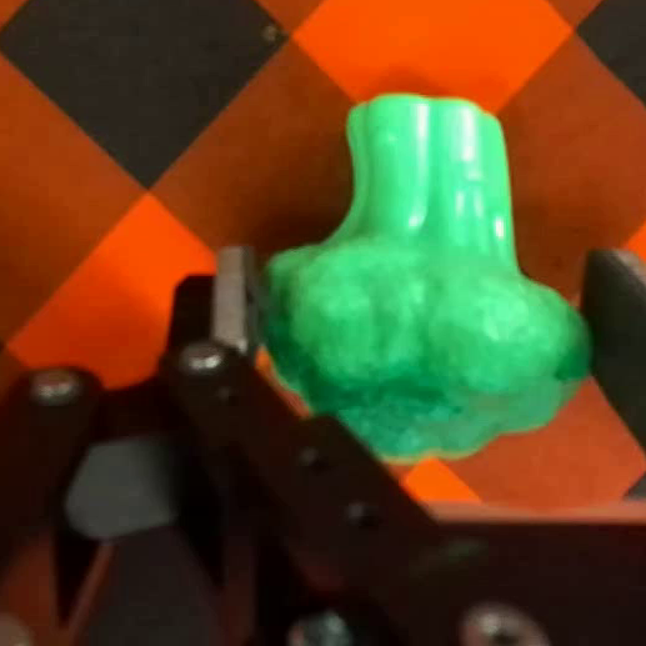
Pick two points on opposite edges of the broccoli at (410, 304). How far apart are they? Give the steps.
Physical span: about 5.3 cm
Endpoints: (351, 163), (473, 454)
Span in the image = sqrt((473 - 351)^2 + (454 - 163)^2) = 316 px
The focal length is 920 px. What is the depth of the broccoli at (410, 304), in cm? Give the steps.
Depth = focal length * physical span / span in the image = 920 * 5.3 / 316 = 15.4 cm
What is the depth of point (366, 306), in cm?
14.2
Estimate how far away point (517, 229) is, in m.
0.186
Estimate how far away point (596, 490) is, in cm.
19.8
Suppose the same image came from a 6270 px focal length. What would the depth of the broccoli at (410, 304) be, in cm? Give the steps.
Depth = focal length * physical span / span in the image = 6270 * 5.3 / 316 = 105.2 cm
